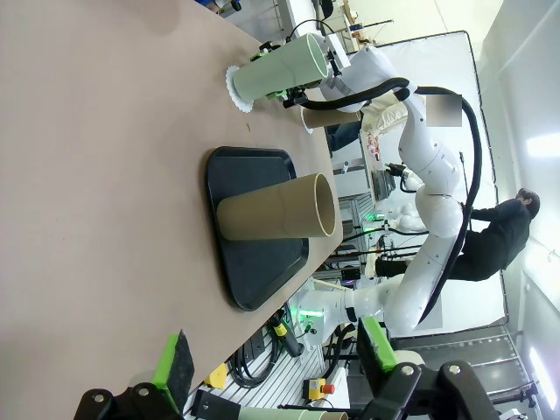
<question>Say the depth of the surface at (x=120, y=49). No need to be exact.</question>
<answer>31 cm.</answer>
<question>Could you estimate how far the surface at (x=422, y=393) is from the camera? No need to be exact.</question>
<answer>9 cm.</answer>
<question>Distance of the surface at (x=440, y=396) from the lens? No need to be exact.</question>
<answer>9 cm.</answer>
